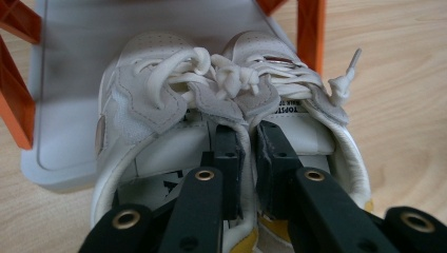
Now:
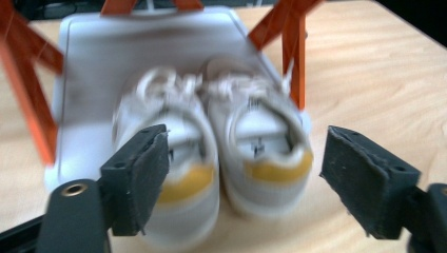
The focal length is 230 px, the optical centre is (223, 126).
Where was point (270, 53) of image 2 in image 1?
[280, 17]
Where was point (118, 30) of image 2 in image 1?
out of view
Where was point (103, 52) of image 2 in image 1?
[88, 16]
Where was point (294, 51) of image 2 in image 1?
[312, 14]
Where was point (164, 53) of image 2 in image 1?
[159, 17]
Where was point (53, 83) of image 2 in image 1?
[29, 53]
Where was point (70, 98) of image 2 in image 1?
[50, 70]
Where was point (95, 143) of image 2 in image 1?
[80, 122]
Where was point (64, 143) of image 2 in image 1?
[44, 123]
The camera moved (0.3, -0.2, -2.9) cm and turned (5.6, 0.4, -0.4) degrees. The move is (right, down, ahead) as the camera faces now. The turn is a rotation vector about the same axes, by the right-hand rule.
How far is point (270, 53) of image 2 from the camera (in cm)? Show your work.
In image 1: (280, 17)
Lens distortion: small
With the camera's turn undone = (280, 17) rotated by (-5.6, -0.4, 0.4) degrees = (277, 44)
Shift in y = 44 - 53 = -9 px, too small to triangulate
Depth by eye ~ 32.3 cm
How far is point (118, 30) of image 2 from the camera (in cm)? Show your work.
In image 1: out of view, so can't triangulate
Depth by eye ~ 30.4 cm
